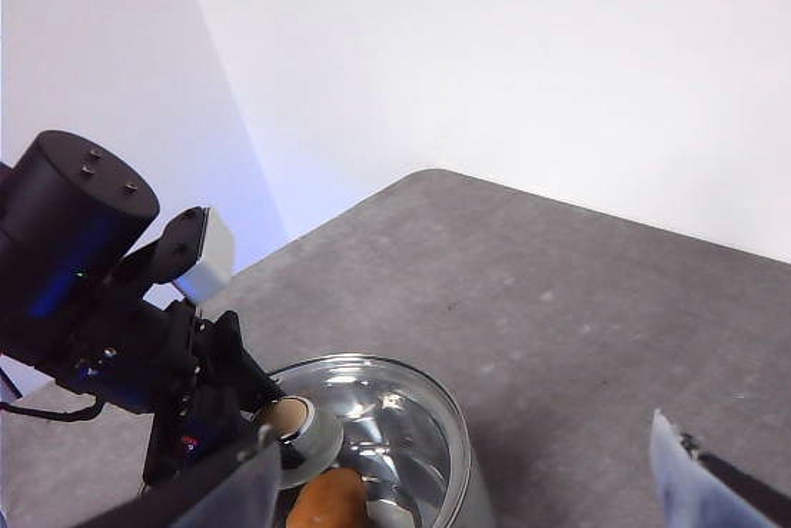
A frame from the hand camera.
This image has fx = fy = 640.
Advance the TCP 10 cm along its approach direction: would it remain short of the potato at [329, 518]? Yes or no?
Yes.
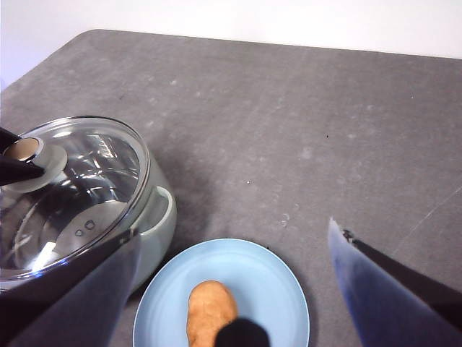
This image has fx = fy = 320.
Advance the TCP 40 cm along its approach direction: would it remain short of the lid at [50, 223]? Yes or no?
No.
